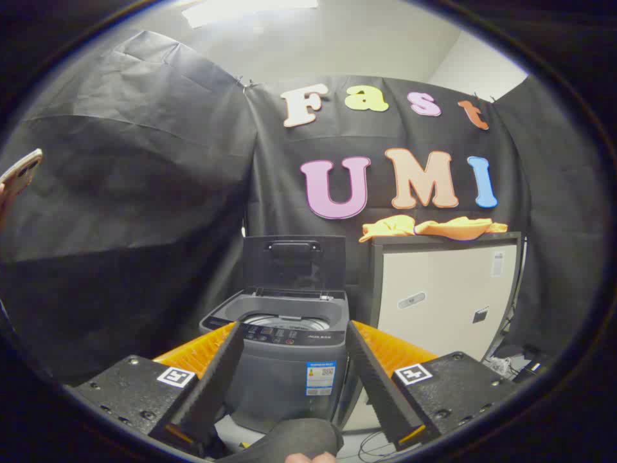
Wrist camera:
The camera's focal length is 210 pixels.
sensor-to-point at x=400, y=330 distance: 34.5 cm
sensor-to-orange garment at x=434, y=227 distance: 32.6 cm
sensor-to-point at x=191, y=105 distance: 52.1 cm
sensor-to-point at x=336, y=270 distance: 66.5 cm
